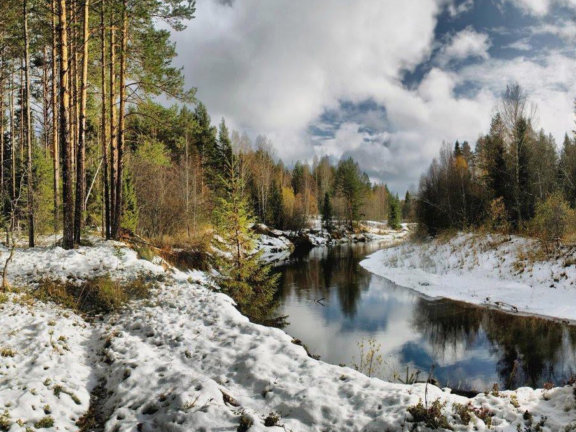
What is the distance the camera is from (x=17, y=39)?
1383cm

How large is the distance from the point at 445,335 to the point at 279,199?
34962mm

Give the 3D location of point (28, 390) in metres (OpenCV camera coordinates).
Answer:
(-3.39, 2.27, 4.58)

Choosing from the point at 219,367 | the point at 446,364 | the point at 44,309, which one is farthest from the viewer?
the point at 446,364

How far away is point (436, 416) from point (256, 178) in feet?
139

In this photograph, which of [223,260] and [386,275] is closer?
[223,260]

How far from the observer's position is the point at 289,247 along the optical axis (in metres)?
40.1

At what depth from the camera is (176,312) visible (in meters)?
8.19

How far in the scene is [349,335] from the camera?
11852 millimetres

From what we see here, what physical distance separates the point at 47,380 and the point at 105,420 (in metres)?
1.12

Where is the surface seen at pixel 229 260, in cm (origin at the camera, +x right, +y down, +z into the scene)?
(-183, 138, 1098)

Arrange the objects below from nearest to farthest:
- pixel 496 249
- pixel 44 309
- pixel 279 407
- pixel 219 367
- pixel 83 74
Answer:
pixel 279 407, pixel 219 367, pixel 44 309, pixel 83 74, pixel 496 249

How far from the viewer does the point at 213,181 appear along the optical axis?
124 ft

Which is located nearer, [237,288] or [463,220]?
[237,288]

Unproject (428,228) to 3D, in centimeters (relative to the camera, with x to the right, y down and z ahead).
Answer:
(1199, 109, 3086)

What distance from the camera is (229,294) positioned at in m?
10.7

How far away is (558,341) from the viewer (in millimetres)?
11155

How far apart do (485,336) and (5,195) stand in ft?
77.7

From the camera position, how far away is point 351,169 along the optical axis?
180 feet

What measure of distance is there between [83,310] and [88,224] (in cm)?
1799

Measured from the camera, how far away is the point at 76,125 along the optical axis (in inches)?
608

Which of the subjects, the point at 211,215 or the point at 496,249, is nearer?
the point at 496,249

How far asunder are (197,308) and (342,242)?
44.4 meters
